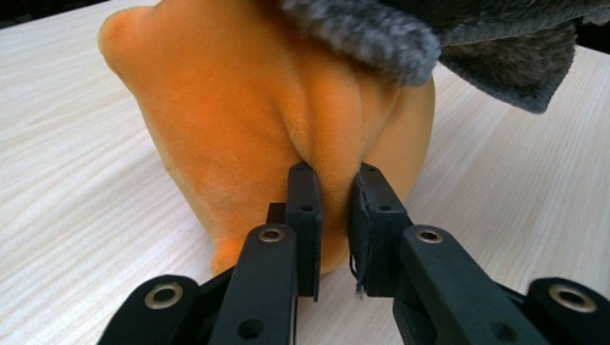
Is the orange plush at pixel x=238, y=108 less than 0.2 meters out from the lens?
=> Yes.
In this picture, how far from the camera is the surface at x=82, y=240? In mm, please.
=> Approximately 158 millimeters.
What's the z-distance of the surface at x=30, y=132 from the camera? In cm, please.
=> Approximately 20.8 centimeters.
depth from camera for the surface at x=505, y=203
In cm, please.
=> Approximately 18.3 centimeters.
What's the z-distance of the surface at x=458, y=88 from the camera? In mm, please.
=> Approximately 261 millimeters.
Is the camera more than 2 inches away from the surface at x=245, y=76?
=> Yes.
